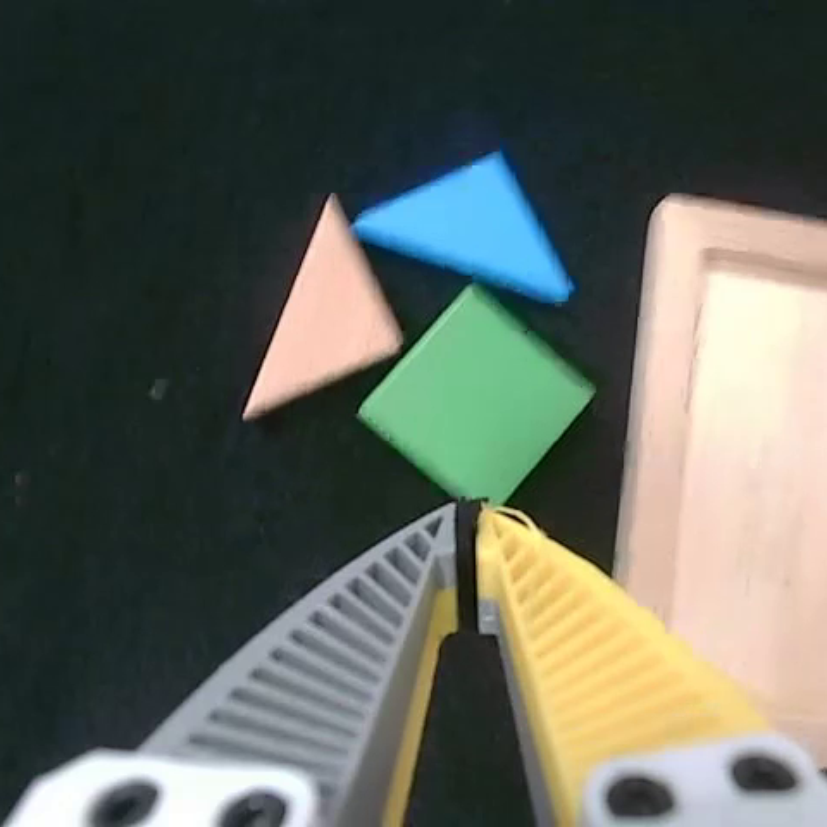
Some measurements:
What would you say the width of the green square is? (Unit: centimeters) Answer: 3.5 cm
